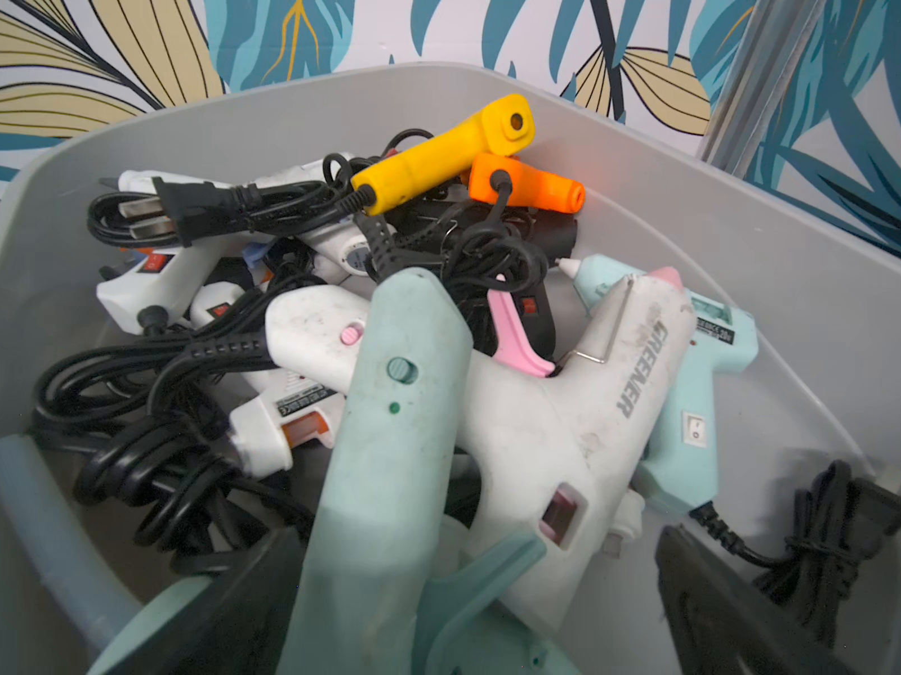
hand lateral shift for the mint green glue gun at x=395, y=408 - Left: 2.2 cm.
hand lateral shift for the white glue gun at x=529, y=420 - Right: 1.9 cm.
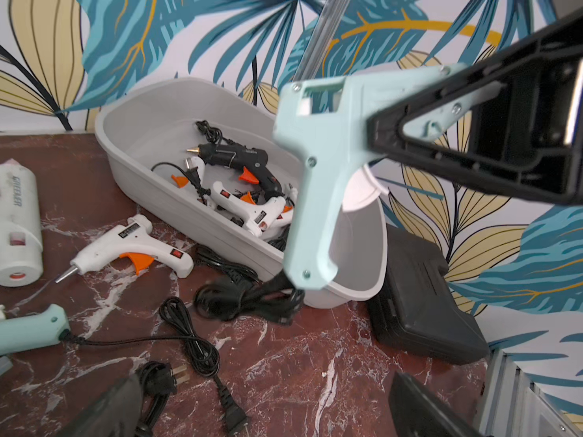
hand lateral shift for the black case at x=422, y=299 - Right: 26.5 cm.
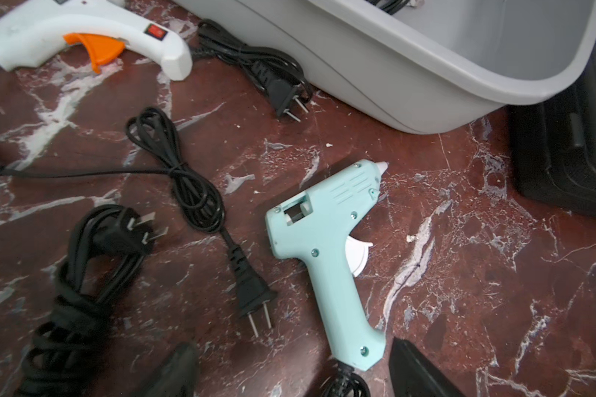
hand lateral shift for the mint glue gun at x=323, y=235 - Right: 2.0 cm.
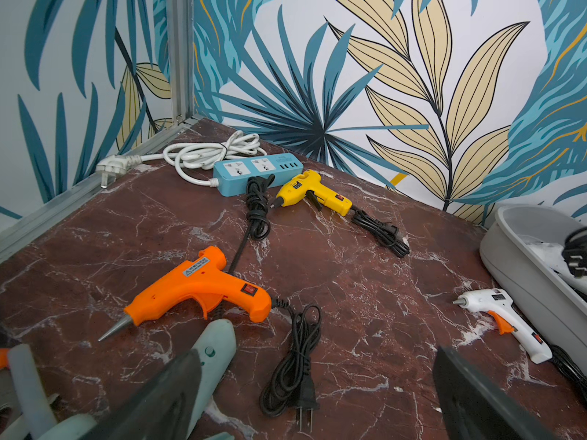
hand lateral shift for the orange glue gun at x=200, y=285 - Left: 12.0 cm.
